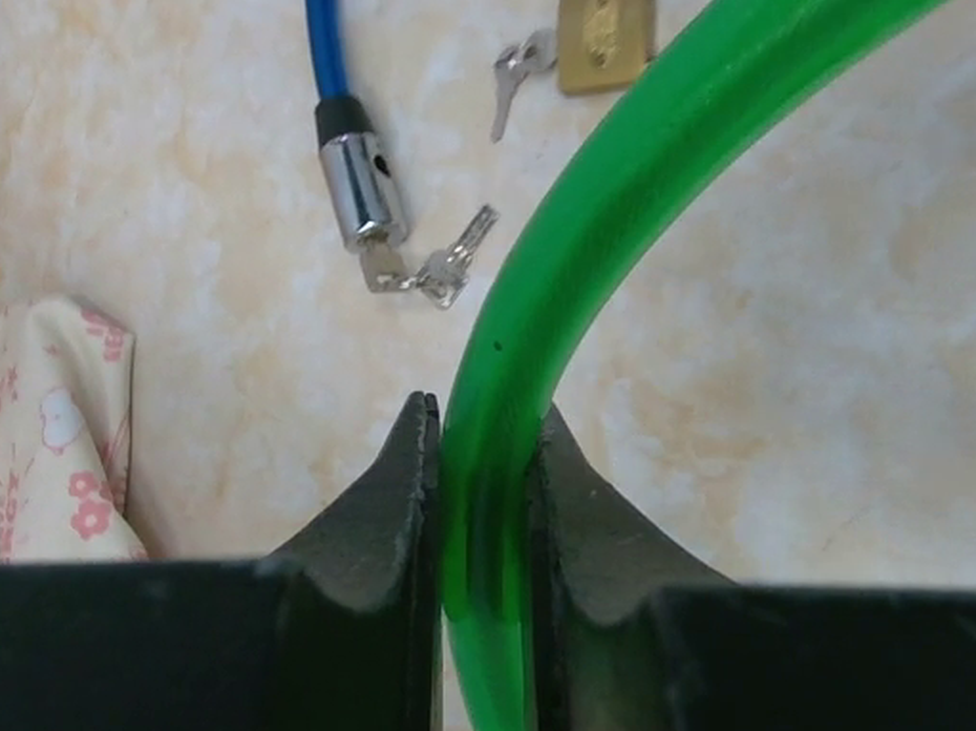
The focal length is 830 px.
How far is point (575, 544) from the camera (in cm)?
8.3
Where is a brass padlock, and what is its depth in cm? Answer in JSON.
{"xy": [608, 6], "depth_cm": 27.0}
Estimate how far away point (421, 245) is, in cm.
31.4
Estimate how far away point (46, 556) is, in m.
0.351
